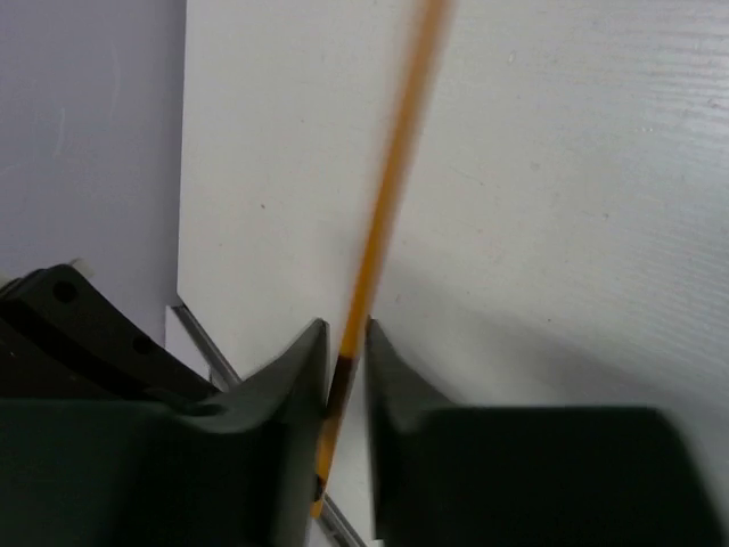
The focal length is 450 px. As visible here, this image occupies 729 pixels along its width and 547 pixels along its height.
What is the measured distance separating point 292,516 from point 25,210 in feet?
2.15

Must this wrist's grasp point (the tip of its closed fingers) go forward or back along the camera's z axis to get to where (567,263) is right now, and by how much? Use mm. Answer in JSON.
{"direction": "forward", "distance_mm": 53}

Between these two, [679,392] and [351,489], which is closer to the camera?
[679,392]

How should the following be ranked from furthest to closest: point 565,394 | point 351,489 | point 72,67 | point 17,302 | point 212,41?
point 72,67
point 212,41
point 351,489
point 565,394
point 17,302

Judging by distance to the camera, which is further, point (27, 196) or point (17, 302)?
point (27, 196)

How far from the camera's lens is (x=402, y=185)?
282 millimetres

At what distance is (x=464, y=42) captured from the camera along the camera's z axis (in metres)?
0.23

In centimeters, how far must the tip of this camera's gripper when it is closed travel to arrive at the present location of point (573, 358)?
11.7

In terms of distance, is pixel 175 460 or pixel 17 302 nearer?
pixel 175 460

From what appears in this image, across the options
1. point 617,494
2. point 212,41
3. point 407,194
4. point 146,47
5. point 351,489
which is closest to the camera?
point 617,494

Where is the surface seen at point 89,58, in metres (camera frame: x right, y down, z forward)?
(-0.338, -0.272, 0.541)

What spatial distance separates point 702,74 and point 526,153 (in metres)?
0.07

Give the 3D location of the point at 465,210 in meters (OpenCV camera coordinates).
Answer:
(0.055, -0.038, 0.243)

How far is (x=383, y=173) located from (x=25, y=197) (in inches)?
20.27

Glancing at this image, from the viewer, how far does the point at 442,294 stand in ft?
0.86

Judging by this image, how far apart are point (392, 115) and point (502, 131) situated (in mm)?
84

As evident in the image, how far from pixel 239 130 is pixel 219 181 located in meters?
0.08

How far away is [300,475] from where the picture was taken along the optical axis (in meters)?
0.09

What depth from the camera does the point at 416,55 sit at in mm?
260

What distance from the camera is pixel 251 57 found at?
41.9 centimetres

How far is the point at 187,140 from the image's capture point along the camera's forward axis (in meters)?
0.58

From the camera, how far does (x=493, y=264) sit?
0.23 metres

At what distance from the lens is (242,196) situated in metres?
0.46

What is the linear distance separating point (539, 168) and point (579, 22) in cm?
6.2

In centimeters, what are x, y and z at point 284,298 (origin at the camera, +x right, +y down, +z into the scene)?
(-7.5, 1.6, 41.4)

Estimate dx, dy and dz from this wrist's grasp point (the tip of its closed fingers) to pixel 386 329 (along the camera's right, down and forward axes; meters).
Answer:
(0.021, 0.017, 0.155)

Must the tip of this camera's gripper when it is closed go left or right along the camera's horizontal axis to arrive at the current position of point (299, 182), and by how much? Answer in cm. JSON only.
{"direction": "left", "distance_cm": 4.9}
